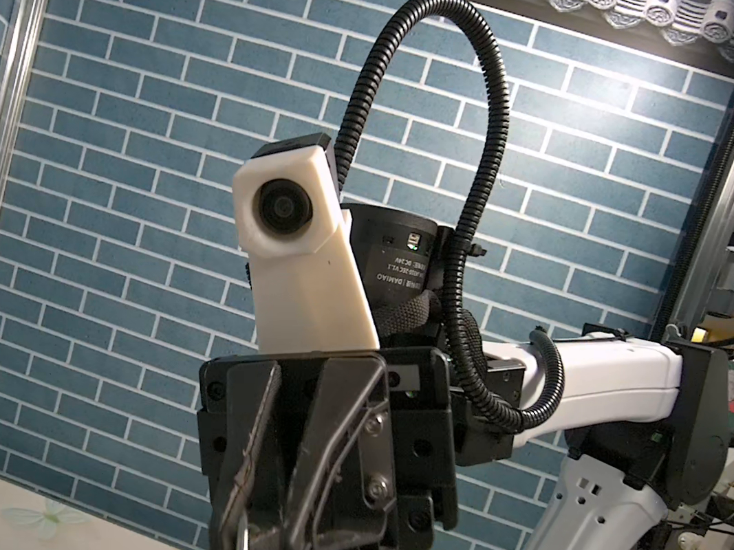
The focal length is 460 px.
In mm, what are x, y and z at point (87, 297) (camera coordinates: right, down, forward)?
(-443, 33, 651)

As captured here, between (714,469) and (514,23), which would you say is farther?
(514,23)

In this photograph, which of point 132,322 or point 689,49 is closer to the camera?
point 132,322

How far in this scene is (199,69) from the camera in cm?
68.2

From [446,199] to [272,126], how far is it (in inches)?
10.93

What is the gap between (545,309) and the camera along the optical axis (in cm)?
77.1

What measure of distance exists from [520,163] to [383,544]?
0.68 metres

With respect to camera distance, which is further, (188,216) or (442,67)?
(442,67)

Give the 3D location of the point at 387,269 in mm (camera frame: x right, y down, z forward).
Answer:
(7, -1, 234)

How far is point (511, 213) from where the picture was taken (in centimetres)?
76.0

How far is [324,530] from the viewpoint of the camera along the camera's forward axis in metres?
0.14

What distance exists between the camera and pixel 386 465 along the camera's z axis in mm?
151

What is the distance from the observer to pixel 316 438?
13.7 cm

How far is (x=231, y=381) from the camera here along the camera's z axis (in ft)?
0.50

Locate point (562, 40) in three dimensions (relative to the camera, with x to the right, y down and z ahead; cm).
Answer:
(25.2, -30.1, 76.8)

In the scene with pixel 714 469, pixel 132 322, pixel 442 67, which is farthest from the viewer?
pixel 442 67

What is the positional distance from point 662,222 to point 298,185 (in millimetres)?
768

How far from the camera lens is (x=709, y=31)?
805mm

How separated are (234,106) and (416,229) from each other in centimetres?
55.2

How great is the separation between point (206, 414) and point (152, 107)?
646 millimetres

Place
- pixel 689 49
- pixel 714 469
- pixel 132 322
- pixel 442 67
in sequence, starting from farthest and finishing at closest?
pixel 689 49 → pixel 442 67 → pixel 132 322 → pixel 714 469

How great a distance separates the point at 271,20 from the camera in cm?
69.8

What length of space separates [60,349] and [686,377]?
75.1cm
